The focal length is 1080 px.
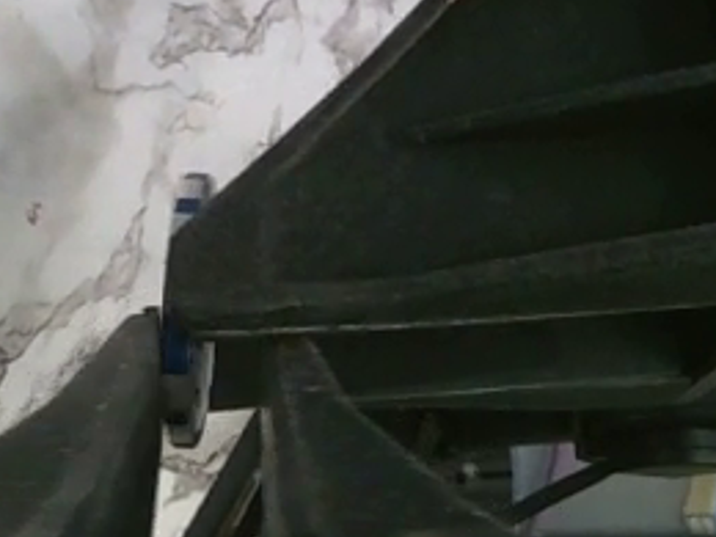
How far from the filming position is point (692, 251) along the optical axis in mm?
128

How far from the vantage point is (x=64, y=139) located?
12.11 inches

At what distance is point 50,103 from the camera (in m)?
0.305

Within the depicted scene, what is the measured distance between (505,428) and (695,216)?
12.00 inches

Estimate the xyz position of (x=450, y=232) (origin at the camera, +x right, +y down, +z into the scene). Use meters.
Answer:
(0.011, -0.005, 0.137)

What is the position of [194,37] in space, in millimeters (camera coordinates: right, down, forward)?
(-58, -81, 372)

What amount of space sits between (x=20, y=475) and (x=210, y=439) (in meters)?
0.262

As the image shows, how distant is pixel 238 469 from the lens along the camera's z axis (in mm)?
358

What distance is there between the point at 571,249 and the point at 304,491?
5.8 cm

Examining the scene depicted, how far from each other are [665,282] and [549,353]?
0.152ft

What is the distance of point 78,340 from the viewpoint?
0.991ft

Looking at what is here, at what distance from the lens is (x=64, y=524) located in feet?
0.258

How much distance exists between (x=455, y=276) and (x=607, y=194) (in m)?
0.023

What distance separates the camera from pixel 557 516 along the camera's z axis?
56.9cm

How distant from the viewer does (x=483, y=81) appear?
0.144 meters

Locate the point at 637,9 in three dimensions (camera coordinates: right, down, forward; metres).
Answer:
(0.038, -0.035, 0.149)

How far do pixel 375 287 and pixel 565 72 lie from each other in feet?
0.130

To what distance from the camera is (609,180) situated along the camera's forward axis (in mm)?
141
